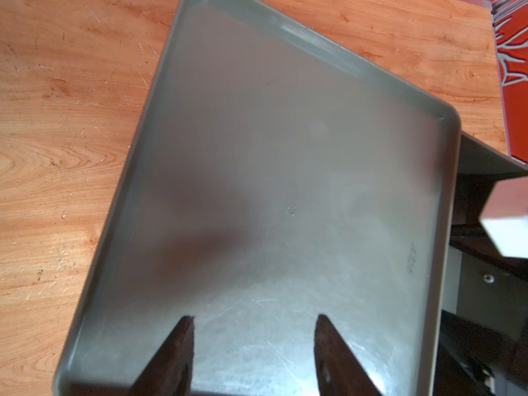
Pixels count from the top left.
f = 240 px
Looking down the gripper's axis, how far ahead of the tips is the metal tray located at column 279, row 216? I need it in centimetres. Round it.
Approx. 6 cm
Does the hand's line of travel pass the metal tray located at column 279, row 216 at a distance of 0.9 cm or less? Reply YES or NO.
NO
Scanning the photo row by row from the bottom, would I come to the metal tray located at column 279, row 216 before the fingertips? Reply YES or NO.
NO
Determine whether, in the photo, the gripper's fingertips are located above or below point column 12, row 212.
Below
